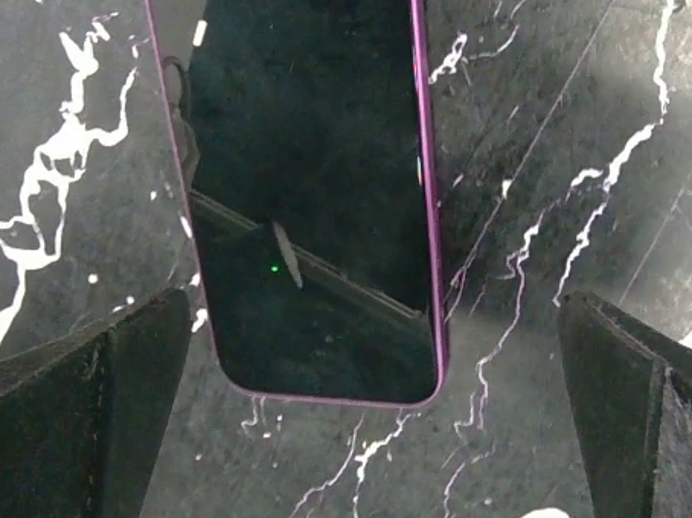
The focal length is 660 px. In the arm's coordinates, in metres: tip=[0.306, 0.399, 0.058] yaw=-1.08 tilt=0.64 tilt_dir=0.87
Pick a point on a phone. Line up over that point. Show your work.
Phone: pixel (291, 83)
Spot straight below the gripper: (401, 265)
Offset right in the picture ≈ -0.027 m
Offset up in the picture ≈ 0.047 m
Picture right, in the arm's axes = (cos(yaw), sin(yaw)) = (cos(-1.08), sin(-1.08)) = (0.471, -0.882)
Picture up, in the arm's axes = (-sin(yaw), cos(yaw)) = (0.882, 0.471)
Move = offset right × picture right + offset up × picture up = -0.027 × (0.471, -0.882) + 0.047 × (0.882, 0.471) = (0.029, 0.046) m
New position = tip + move = (0.306, 0.399) + (0.029, 0.046) = (0.335, 0.445) m
Length of the move = √(0.029² + 0.046²) = 0.054 m
Already lined up (within 0.02 m)? 0.054 ≥ 0.02, so no
